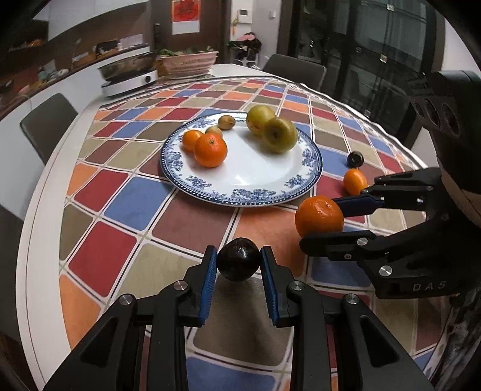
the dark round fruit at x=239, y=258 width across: 2.9 cm
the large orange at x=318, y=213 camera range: 12.6 cm
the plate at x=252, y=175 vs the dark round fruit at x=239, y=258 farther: the plate
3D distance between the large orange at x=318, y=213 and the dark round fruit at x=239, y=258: 6.5 cm
